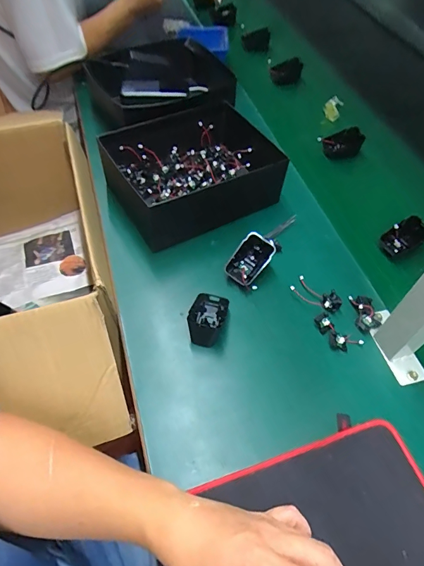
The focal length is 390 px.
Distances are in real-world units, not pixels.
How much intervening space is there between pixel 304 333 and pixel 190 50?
0.622 m

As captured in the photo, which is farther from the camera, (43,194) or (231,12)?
(231,12)

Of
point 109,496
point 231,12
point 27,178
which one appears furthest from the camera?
point 231,12

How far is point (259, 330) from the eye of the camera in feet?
1.665

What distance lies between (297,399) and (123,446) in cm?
22.3

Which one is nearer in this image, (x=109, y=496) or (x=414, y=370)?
(x=109, y=496)

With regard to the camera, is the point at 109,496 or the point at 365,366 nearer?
the point at 109,496

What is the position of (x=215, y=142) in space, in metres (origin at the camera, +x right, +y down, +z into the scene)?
(0.006, -0.247, 0.680)

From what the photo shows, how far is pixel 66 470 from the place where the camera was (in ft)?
1.152

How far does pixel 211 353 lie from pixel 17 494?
243 mm

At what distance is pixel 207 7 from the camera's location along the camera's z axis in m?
1.096

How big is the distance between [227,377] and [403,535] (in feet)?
0.763

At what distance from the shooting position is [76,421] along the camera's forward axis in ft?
1.498

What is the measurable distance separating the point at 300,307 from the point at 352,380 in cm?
11.2

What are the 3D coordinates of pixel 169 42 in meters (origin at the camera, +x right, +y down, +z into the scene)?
(-0.081, -0.461, 0.744)

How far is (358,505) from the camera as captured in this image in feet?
1.294

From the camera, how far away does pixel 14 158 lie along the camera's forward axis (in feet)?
2.012

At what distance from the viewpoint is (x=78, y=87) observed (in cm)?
81.9

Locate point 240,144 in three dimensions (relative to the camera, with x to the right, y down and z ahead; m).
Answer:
(0.048, -0.235, 0.654)

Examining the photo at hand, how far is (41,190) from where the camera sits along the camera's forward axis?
69.0 centimetres

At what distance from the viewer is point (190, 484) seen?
401mm

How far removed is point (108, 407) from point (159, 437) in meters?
0.082

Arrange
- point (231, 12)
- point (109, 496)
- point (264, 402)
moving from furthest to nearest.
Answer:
1. point (231, 12)
2. point (264, 402)
3. point (109, 496)
